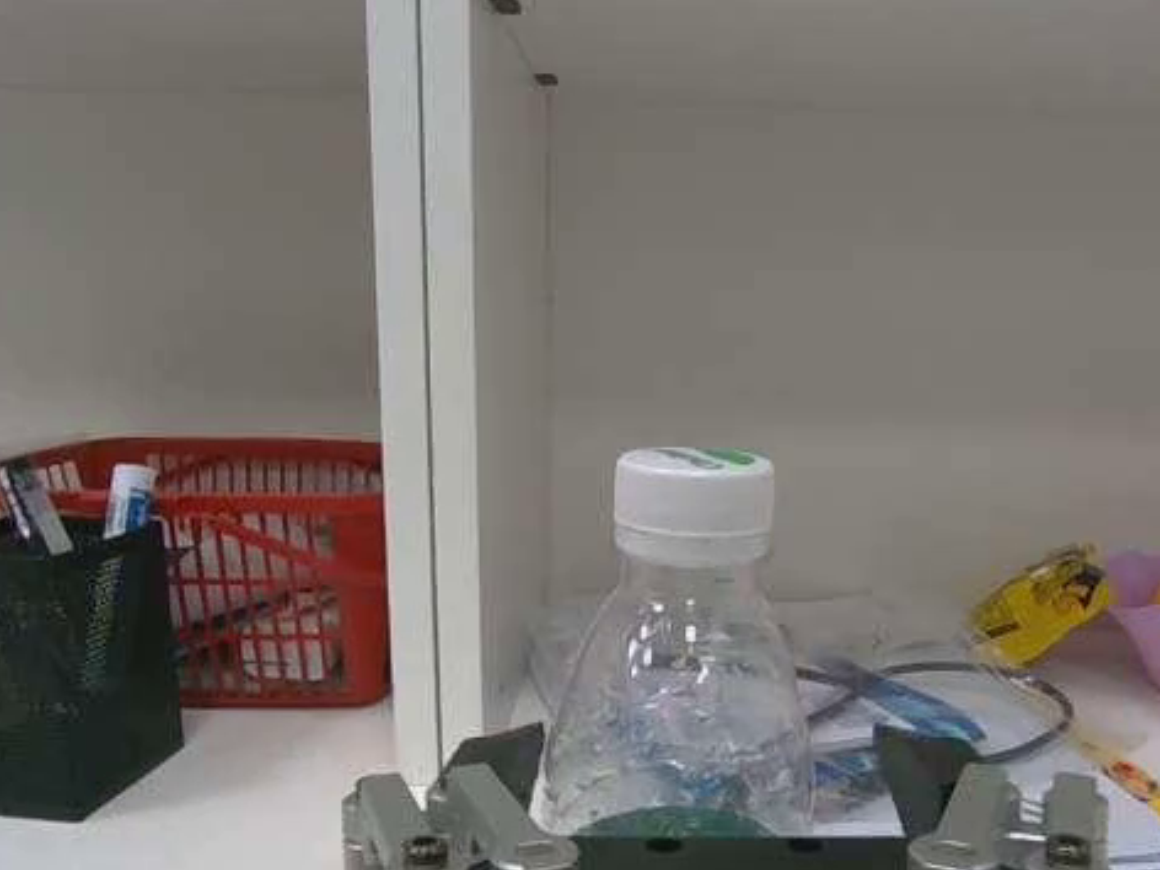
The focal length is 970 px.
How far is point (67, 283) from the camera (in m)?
0.60
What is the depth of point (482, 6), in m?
0.37
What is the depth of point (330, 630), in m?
0.48
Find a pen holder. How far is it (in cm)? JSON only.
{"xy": [35, 664], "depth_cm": 36.9}
